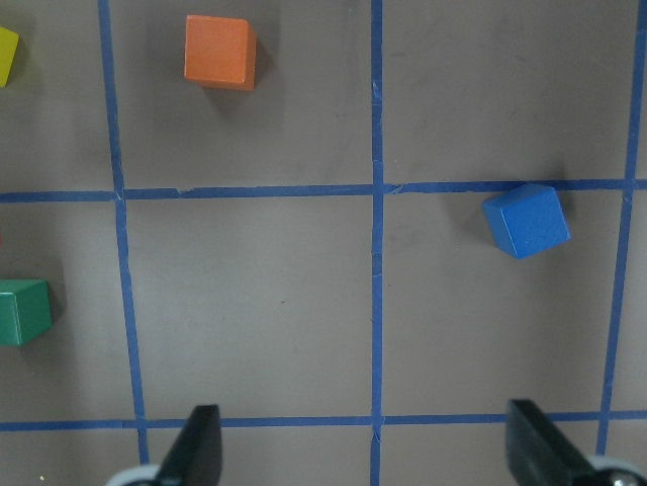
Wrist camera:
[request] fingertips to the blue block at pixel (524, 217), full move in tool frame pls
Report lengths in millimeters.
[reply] The fingertips will meet the blue block at pixel (524, 217) after a gripper-frame move of 155 millimeters to the right, 58 millimeters up and 242 millimeters forward.
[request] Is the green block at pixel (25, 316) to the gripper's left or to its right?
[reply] Left, that's it.
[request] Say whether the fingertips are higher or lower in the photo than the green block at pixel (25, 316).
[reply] In the photo, the fingertips appear lower than the green block at pixel (25, 316).
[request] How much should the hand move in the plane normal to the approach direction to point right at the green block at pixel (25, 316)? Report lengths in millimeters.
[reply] Move the gripper 287 millimeters to the left and 33 millimeters down.
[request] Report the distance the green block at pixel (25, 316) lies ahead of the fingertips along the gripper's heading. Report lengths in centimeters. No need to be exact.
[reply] 26 centimeters or so.
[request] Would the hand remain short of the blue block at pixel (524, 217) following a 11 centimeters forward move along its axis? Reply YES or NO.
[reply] YES
